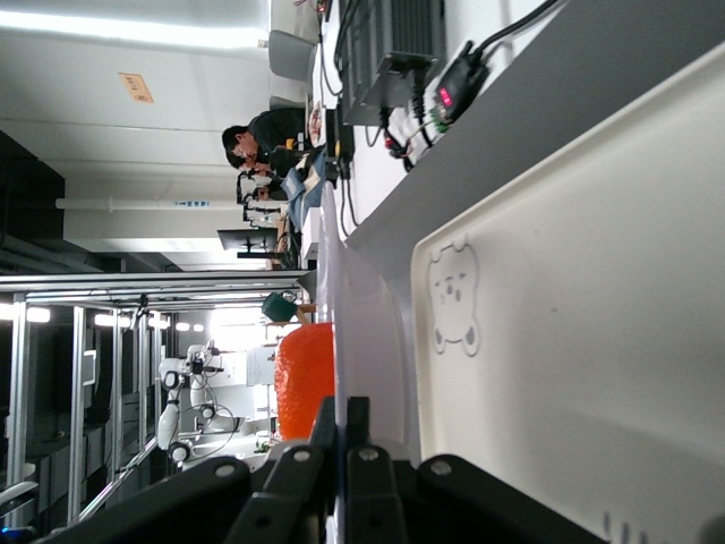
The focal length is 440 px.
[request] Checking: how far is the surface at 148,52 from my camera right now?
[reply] 3098 mm
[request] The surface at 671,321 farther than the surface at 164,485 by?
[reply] 70 mm
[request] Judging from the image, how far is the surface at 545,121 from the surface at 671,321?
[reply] 141 mm
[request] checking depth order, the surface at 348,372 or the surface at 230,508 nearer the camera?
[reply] the surface at 230,508
